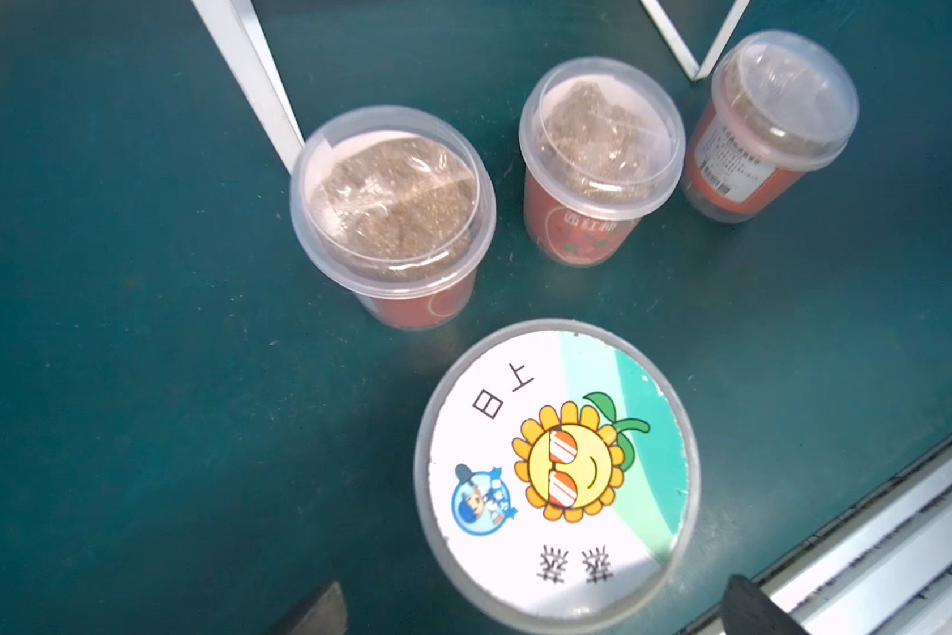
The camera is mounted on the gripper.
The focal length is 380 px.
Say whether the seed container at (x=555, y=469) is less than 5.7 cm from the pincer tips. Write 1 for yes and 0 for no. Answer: 1
